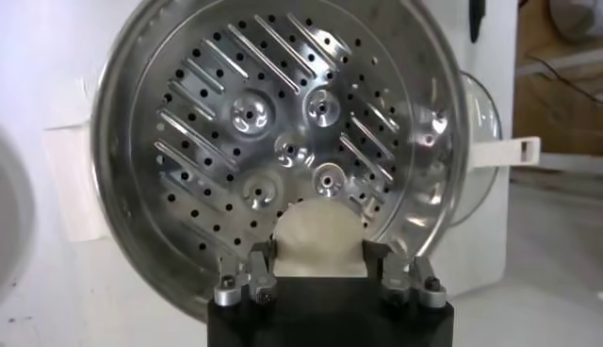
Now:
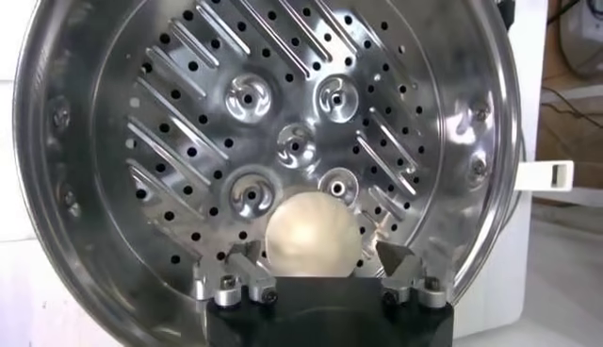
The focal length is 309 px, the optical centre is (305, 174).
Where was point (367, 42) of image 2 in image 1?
[345, 58]
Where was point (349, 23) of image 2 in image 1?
[327, 43]
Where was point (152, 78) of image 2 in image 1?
[172, 106]
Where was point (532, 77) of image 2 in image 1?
[506, 60]
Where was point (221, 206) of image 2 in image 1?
[235, 202]
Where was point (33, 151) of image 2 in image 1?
[104, 178]
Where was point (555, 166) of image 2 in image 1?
[524, 143]
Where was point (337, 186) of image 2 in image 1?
[327, 179]
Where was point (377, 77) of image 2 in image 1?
[355, 86]
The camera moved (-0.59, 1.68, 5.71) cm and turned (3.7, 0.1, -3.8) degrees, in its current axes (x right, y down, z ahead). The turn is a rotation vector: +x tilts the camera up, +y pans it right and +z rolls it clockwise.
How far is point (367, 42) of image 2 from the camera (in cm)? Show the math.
Match in image 1: (345, 58)
Lens distortion: small
Without the rotation = (345, 58) rotated by (-3.7, -0.1, 3.8) degrees = (350, 83)
Parallax in y = 83 - 42 = 41 px
Pixels from centre = 83 - 174 = -91 px
Depth = (focal length * move down - pixels from centre * move ahead) / parallax = (309 * 1.68 - (-91) * 5.71) / 41 = (519.12 - (-519.61)) / 41 = 1038.73 / 41 = 25.3 cm
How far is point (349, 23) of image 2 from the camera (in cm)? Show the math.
Match in image 1: (327, 43)
Lens distortion: small
Without the rotation = (327, 43) rotated by (-3.7, -0.1, 3.8) degrees = (334, 68)
Parallax in y = 68 - 23 = 45 px
Pixels from centre = 68 - 174 = -106 px
Depth = (focal length * move down - pixels from centre * move ahead) / parallax = (309 * 1.68 - (-106) * 5.71) / 45 = (519.12 - (-605.26)) / 45 = 1124.38 / 45 = 25.0 cm
